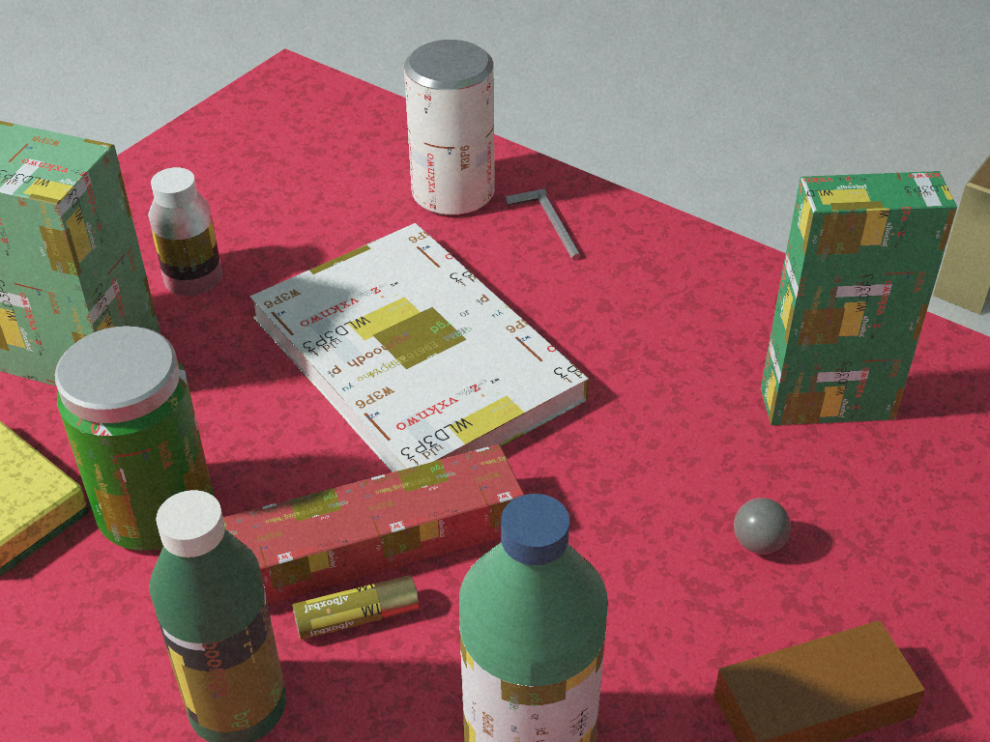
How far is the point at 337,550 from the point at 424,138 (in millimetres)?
361

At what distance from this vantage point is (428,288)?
962 millimetres

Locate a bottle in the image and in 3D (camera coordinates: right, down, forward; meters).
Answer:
(532,632), at (0.017, 0.117, 0.602)

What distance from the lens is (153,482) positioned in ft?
2.543

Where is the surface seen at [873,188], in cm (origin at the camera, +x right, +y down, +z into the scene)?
(22.0, -10.6, 78.3)

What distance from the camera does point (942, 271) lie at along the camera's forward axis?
2.123 meters

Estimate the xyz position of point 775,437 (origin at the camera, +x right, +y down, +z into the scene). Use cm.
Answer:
(18.5, 4.4, 88.5)

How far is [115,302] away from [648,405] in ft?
1.178

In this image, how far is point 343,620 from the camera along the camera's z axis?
0.766 metres

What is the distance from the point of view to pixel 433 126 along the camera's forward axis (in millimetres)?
995

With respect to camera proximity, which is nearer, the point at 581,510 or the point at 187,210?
the point at 581,510

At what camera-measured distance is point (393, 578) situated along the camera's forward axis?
2.640 ft

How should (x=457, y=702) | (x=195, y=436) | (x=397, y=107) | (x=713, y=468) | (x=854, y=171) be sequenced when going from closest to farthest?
(x=457, y=702)
(x=195, y=436)
(x=713, y=468)
(x=397, y=107)
(x=854, y=171)

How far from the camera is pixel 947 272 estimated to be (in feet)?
6.946

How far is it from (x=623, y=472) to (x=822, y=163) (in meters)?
1.699

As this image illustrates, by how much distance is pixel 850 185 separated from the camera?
0.785m

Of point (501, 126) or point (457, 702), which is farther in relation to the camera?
point (501, 126)

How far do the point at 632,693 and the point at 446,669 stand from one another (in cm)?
10.5
